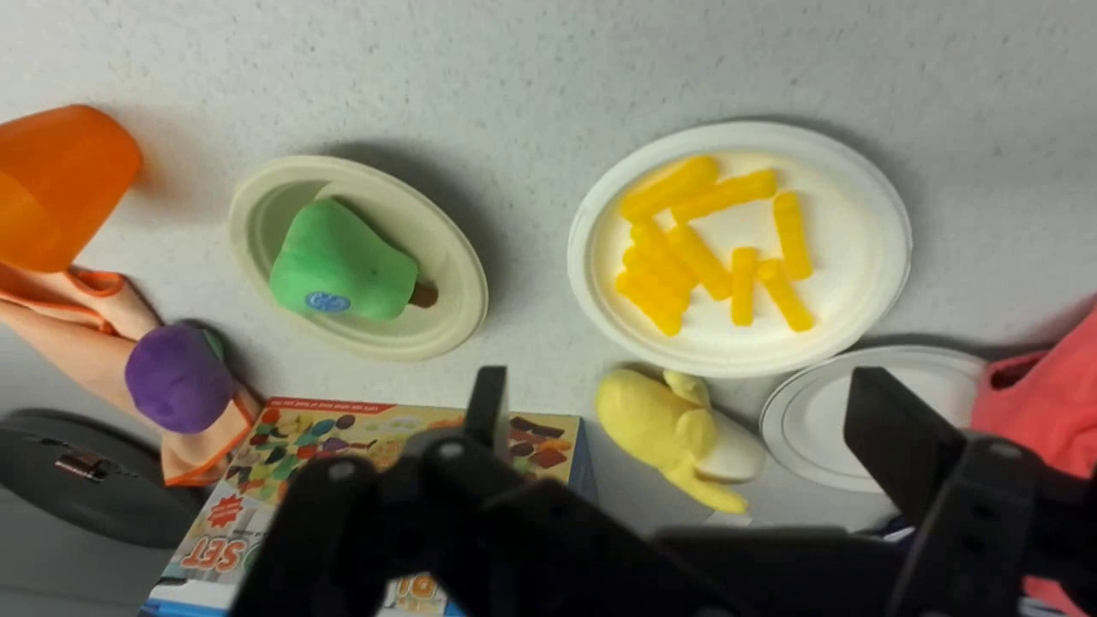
**What's the minimum gripper opening that fits around the green toy fruit, in metres?**
approx. 0.079 meters

**What is the Euclidean distance between the pale yellow toy banana at (644, 416) and the green toy fruit at (344, 266), in metres?**
approx. 0.207 meters

**Depth to the green toy fruit, please. Give it in metres.**
approx. 0.351 meters

